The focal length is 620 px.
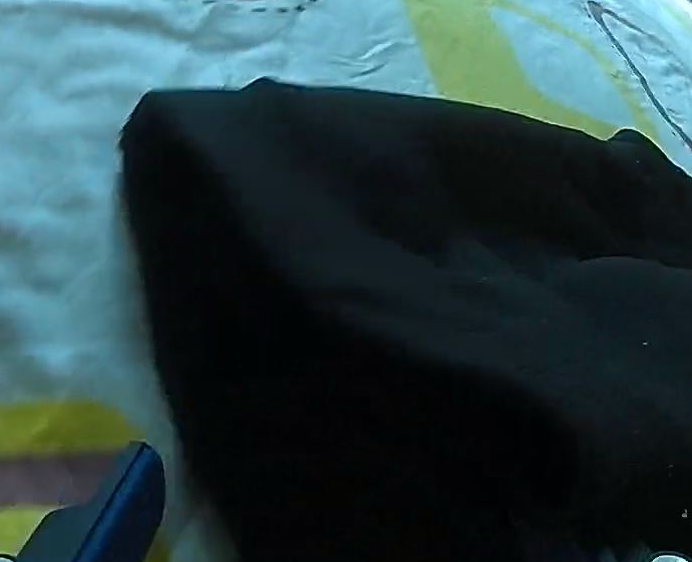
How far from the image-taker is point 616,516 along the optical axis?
9.2cm

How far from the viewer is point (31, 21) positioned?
17.5 cm

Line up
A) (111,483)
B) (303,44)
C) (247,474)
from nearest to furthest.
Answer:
(111,483) → (247,474) → (303,44)

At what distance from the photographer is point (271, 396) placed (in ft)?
0.43

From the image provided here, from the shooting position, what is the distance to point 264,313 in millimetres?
134

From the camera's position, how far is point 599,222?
0.784 feet

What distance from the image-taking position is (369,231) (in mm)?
159

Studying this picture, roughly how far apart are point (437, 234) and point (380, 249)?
0.03m

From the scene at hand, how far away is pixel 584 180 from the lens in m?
0.24

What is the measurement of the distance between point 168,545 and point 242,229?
0.07 m

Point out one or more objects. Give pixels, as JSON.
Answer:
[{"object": "black pants", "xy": [438, 326]}]

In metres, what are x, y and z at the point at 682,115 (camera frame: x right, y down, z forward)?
(0.313, -0.155, 0.501)

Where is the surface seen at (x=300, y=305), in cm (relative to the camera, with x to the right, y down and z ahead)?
(-1.0, 0.5, 12.9)

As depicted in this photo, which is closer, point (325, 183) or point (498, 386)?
point (498, 386)

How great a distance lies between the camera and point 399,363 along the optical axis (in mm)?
117

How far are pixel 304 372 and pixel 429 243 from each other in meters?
0.06

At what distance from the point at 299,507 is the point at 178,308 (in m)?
0.05

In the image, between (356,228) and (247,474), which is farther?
(356,228)
